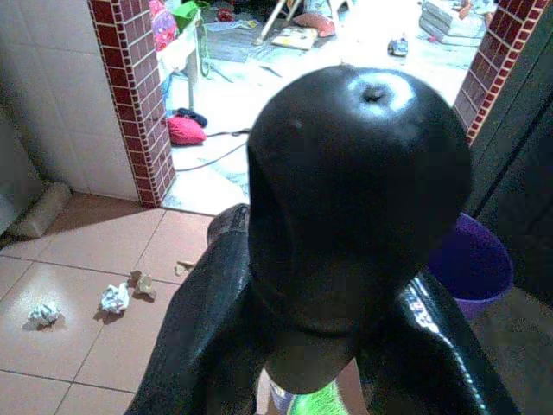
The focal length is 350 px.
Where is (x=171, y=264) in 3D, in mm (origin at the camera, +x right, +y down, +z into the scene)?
(-312, 186, 1044)

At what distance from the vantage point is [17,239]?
106.6cm

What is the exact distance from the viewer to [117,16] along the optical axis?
0.824 metres

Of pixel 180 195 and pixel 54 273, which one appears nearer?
pixel 54 273

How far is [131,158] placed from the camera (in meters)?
1.093

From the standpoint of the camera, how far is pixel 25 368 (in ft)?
2.665

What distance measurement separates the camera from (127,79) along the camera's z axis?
916mm

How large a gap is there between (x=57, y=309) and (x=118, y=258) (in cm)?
20.5

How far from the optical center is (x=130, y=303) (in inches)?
37.02

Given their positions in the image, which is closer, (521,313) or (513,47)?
(513,47)

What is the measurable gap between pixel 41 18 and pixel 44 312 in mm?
724

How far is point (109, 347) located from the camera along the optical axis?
0.856 m

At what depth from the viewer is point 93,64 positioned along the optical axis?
91.4 cm

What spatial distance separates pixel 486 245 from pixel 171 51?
1130mm

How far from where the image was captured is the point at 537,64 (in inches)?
30.96

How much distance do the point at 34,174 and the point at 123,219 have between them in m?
0.287

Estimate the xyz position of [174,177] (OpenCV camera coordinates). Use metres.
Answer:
(-0.381, -0.089, 1.313)

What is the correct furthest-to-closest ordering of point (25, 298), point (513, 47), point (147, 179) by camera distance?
1. point (147, 179)
2. point (25, 298)
3. point (513, 47)

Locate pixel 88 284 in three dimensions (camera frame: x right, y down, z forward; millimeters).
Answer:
(-523, 230, 976)

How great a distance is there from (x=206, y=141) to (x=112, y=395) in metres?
1.023

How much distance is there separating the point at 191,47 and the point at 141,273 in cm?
91.8

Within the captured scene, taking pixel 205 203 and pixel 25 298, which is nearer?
pixel 25 298

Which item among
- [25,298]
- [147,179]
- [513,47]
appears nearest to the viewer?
[513,47]
